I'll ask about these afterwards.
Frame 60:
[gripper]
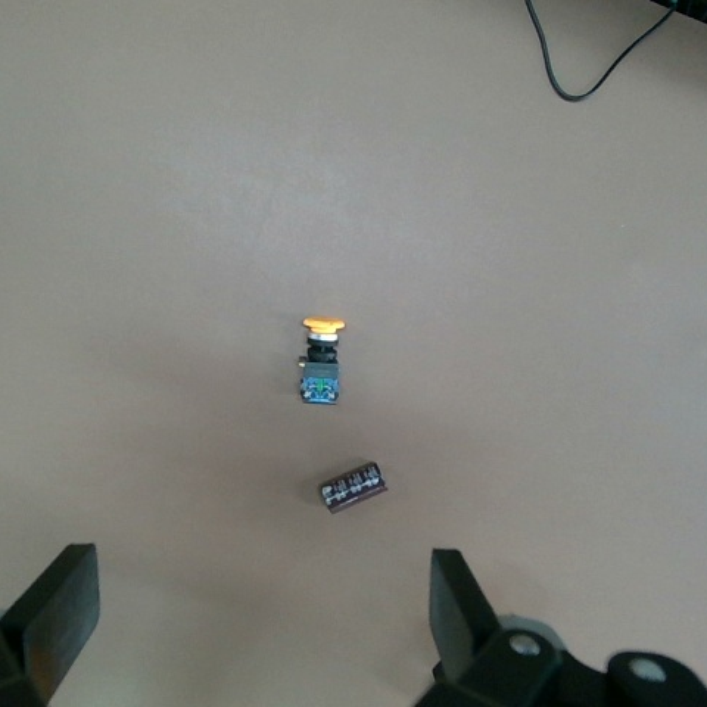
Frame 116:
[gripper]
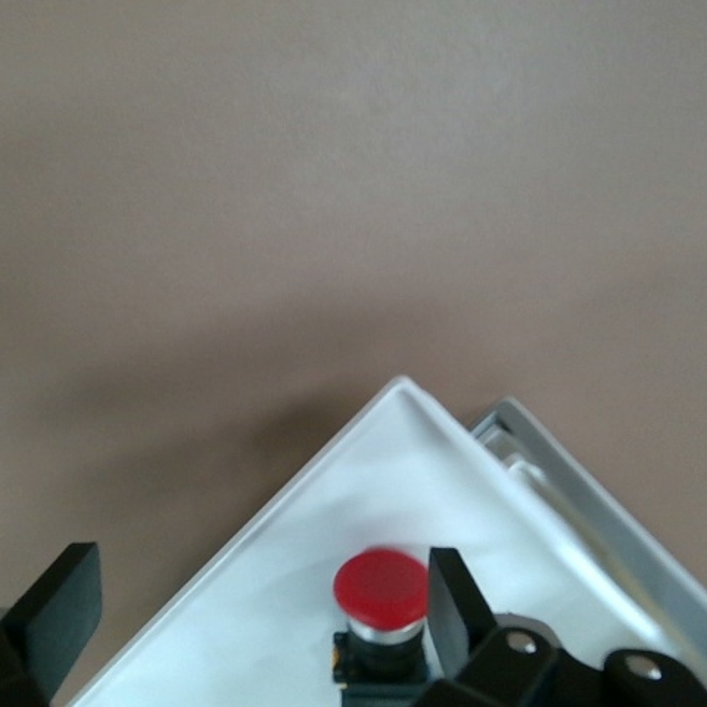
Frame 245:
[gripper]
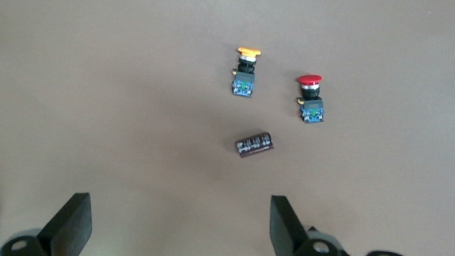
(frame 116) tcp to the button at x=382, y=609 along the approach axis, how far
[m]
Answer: 0.060
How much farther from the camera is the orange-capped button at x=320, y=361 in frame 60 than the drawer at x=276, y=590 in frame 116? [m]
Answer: 0.271
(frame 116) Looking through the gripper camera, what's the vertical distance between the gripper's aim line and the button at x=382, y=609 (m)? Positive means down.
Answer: 0.050
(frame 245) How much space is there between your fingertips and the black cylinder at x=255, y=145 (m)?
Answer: 0.385
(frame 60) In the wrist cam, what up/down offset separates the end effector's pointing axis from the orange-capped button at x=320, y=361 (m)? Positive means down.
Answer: -0.011
